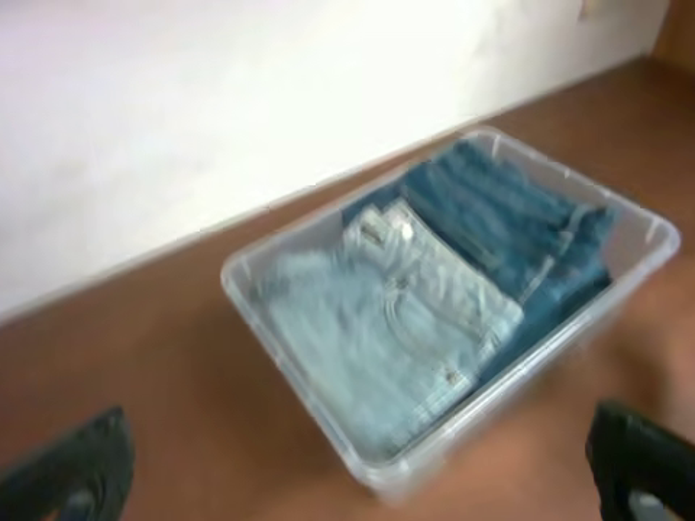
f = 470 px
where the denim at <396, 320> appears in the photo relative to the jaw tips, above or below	above
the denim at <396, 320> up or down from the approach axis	down
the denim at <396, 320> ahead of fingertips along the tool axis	297 mm
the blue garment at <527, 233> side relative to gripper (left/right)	right
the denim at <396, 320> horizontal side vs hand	right
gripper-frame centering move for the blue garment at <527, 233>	right 170 mm; down 115 mm
